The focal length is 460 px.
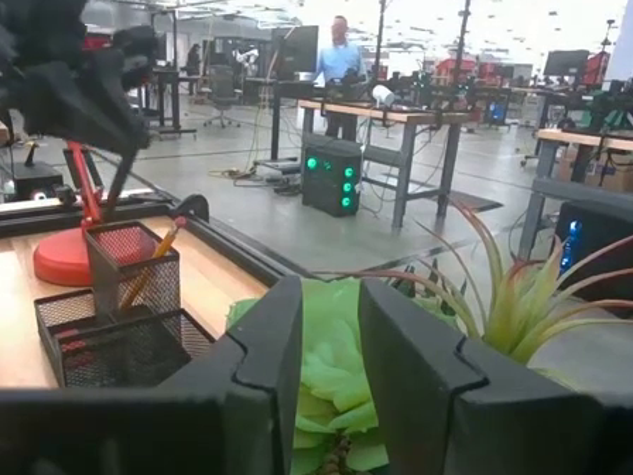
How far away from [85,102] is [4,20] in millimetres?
84

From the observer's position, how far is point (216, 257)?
2.136 feet

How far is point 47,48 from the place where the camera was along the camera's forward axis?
1.083ft

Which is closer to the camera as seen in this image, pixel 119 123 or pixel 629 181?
pixel 119 123

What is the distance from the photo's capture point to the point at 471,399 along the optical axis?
58 mm

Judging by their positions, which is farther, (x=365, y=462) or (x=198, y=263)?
(x=198, y=263)

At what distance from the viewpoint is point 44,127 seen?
332mm

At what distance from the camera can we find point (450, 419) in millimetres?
63

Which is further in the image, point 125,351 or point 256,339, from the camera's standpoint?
point 125,351

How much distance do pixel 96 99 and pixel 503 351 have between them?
1.079 feet

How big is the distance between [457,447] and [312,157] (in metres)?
3.582

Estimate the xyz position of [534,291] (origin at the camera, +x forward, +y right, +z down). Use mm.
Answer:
(187, 87, 22)

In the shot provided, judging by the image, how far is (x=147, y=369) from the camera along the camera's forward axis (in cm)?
38.4

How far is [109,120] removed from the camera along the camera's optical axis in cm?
34.2

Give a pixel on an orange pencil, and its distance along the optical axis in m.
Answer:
[164,245], 0.385 m

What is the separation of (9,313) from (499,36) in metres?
4.647

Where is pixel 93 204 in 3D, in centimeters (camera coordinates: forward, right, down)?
(56.5, -28.5, -4.3)

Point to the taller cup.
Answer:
[136, 269]

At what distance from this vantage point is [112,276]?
15.03 inches
